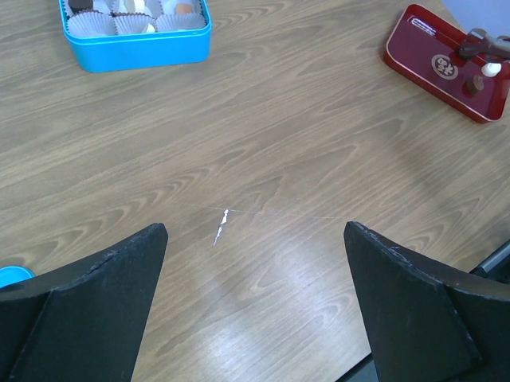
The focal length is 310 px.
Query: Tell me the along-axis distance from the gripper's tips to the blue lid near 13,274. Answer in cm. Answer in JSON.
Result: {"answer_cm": 6}
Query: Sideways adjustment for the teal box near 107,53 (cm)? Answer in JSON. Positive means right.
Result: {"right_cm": -19}
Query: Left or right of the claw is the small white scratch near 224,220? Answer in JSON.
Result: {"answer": "left"}
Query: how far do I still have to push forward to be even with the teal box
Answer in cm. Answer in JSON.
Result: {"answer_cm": 31}
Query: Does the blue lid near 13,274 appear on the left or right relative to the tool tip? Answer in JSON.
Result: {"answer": "left"}
